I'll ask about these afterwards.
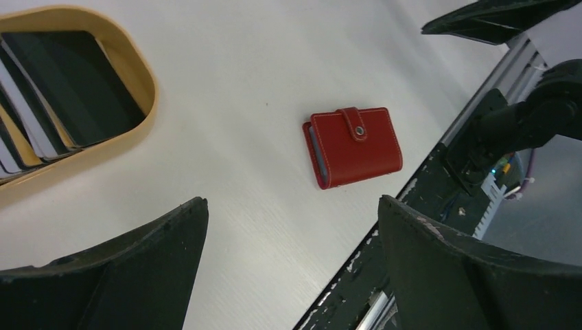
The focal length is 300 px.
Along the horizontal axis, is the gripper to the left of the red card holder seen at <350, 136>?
Yes.
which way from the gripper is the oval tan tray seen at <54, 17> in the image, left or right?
Left.
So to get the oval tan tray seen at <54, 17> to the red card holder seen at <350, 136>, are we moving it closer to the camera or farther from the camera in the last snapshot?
Farther.
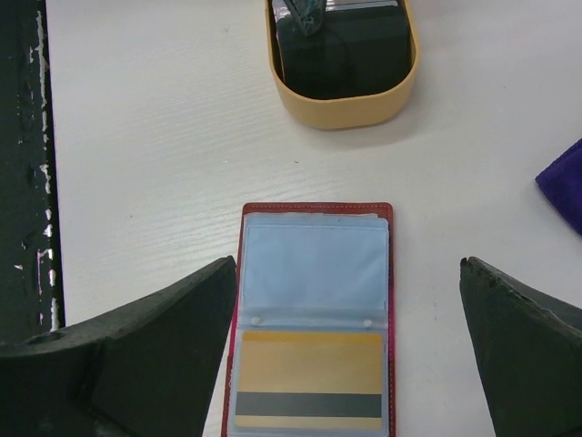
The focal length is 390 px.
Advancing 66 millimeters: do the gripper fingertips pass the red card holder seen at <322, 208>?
No.
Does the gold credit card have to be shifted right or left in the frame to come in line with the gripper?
Right.
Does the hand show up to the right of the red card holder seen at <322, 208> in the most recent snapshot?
Yes.
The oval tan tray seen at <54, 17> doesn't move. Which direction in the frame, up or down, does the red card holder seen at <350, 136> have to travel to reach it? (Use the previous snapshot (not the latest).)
Up.
